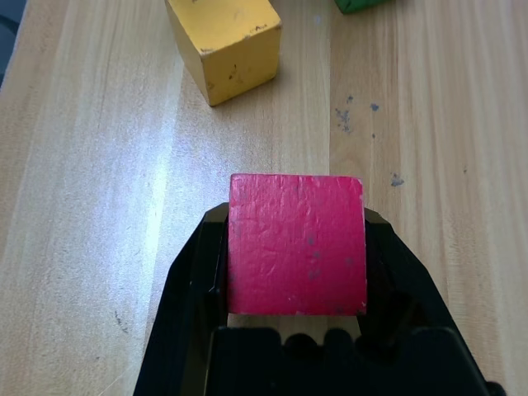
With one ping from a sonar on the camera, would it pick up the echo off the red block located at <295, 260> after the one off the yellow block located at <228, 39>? no
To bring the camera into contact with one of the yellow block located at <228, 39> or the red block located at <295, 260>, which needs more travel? the yellow block
